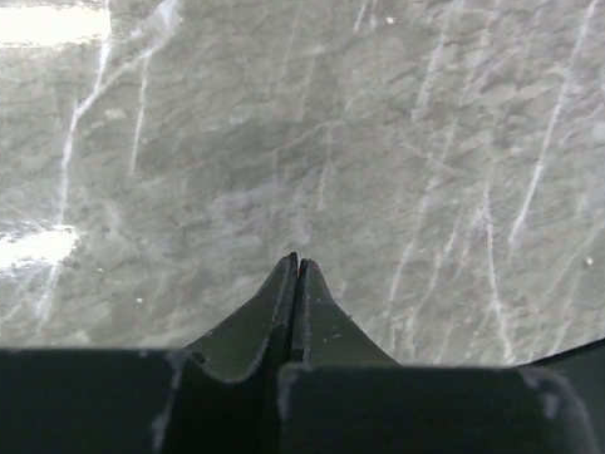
nearer the camera, the spot at pixel (330, 29) or the spot at pixel (556, 332): spot at pixel (330, 29)
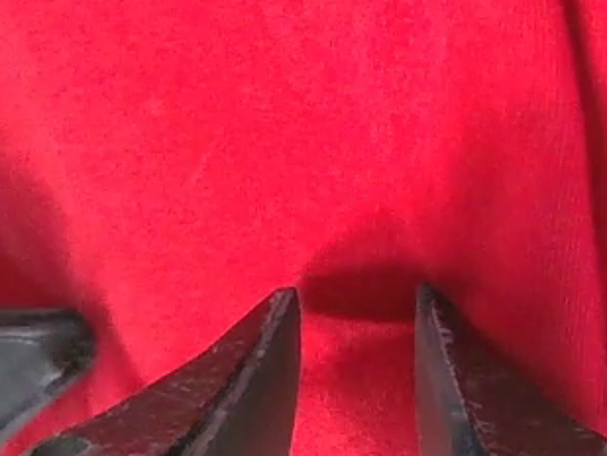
nearer the camera, the spot at pixel (454, 423) or the spot at pixel (492, 291): spot at pixel (454, 423)
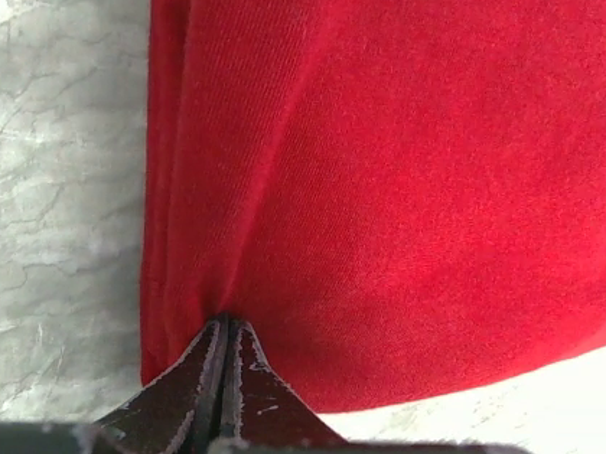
nearer the camera, the spot at pixel (211, 358) or the spot at pixel (150, 307): spot at pixel (211, 358)
